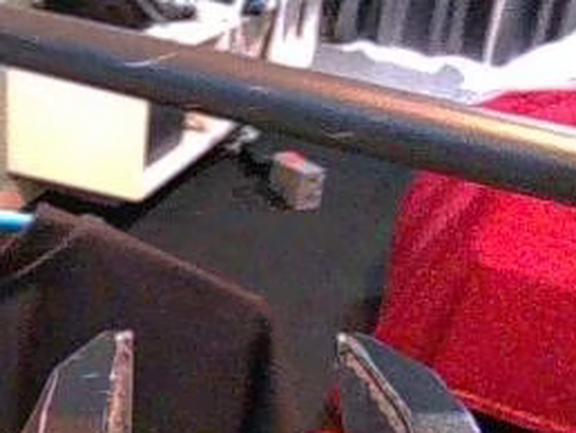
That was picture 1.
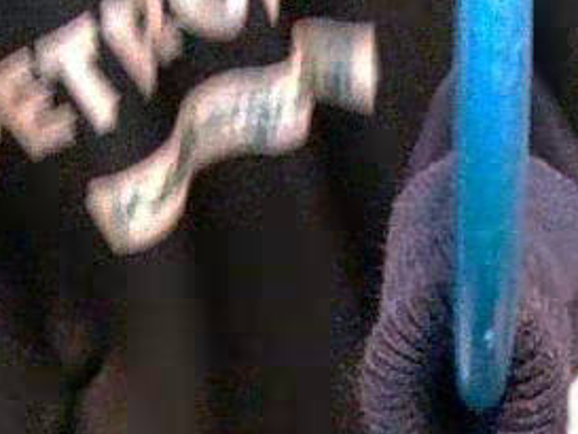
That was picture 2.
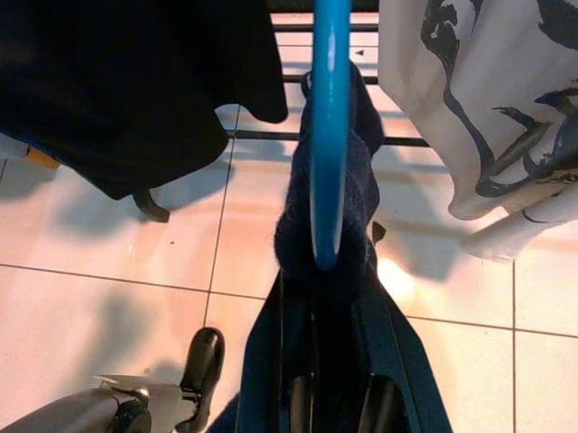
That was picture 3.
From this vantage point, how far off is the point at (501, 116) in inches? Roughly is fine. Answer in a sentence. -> By my estimate, the point at (501, 116) is 14 inches from the camera.
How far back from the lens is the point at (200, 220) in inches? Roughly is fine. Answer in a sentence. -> Measured from the camera, the point at (200, 220) is 31 inches away.
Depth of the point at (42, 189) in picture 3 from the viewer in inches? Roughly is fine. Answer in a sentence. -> From the lens, the point at (42, 189) in picture 3 is about 34 inches away.
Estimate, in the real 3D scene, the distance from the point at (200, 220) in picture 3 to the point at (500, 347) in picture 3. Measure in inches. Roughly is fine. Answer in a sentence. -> The Euclidean distance from the point at (200, 220) in picture 3 to the point at (500, 347) in picture 3 measures 24 inches.
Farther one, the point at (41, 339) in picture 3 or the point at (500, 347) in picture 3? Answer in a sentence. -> Between the point at (41, 339) in picture 3 and the point at (500, 347) in picture 3, the one lying at greater depth is the point at (41, 339) in picture 3.
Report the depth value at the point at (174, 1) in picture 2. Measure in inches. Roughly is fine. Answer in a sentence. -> Measured from the camera, the point at (174, 1) in picture 2 is 13 inches away.
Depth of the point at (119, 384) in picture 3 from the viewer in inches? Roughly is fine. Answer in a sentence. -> Looking through the camera, the point at (119, 384) in picture 3 is about 18 inches away.
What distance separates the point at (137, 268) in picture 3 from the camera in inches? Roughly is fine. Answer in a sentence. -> Seen from the camera, the point at (137, 268) in picture 3 lies at a depth of 30 inches.
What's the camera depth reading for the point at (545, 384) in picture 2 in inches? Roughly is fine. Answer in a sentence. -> The scene depth at the point at (545, 384) in picture 2 is 3 inches.
